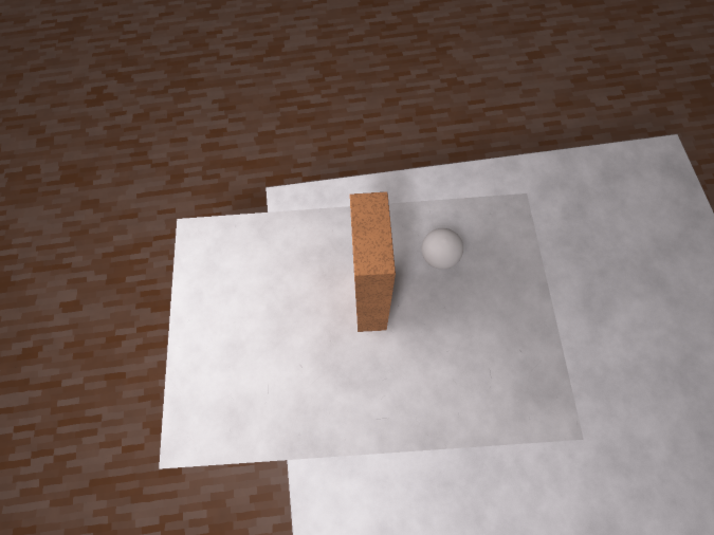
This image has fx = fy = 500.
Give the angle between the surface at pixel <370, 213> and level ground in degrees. 0°.
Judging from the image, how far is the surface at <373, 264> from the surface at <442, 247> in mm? 243 millimeters.
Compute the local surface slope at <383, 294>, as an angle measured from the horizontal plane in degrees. 90°.
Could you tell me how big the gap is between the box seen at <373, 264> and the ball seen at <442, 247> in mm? 67 millimeters.
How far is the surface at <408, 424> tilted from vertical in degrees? 90°.
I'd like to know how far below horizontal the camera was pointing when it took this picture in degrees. 68°.
